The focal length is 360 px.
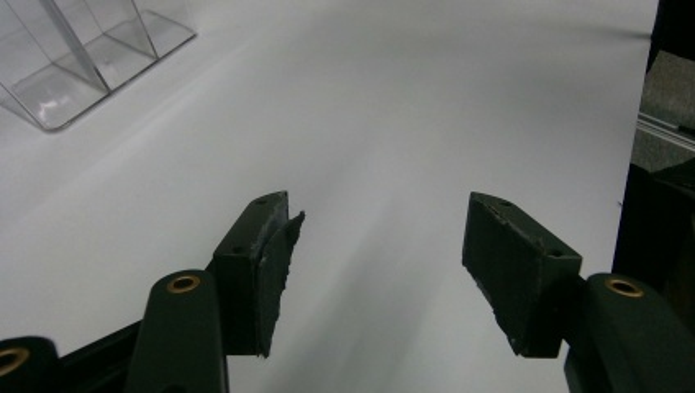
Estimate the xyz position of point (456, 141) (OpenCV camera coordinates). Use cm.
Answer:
(7.1, -3.6, 23.2)

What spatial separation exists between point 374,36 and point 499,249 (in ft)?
0.810

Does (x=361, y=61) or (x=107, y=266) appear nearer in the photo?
(x=107, y=266)

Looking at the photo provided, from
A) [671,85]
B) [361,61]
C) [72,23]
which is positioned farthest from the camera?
[671,85]

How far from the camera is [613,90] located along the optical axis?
0.270m

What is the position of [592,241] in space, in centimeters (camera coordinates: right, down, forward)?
(13.7, 2.5, 19.7)

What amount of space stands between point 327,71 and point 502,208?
7.96 inches

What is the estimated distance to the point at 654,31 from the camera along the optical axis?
325 mm

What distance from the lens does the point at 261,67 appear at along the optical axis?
10.14 inches

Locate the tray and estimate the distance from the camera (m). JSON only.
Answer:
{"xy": [74, 56], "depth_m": 0.204}

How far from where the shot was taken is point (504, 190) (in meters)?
0.213

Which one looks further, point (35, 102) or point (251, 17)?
point (251, 17)

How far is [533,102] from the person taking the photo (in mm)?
257

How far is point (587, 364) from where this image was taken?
0.063m

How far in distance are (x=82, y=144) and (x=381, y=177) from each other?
0.589 feet

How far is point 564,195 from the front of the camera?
21.3 centimetres

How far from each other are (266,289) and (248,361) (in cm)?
9.6

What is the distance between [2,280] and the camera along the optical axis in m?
0.166
